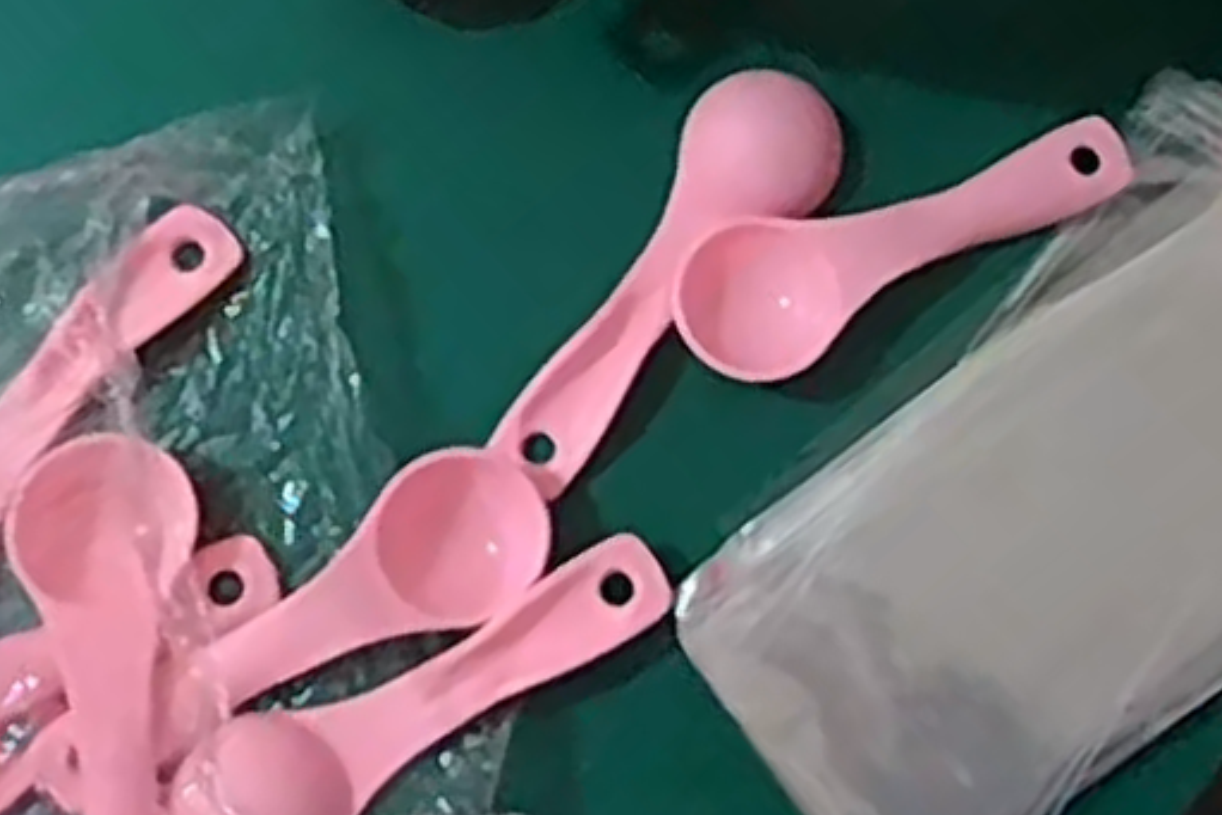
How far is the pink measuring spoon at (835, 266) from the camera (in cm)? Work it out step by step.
Edge pixels: (681, 339), (1111, 124)
True size parallel to the image plane ~ 11.0 cm
Size in the image = sqrt((1111 - 681)**2 + (339 - 124)**2) = 481 px
Focal length ~ 1510 px
Distance = focal length * true size / size in the image = 1510 * 11.0 / 481 = 34.5 cm
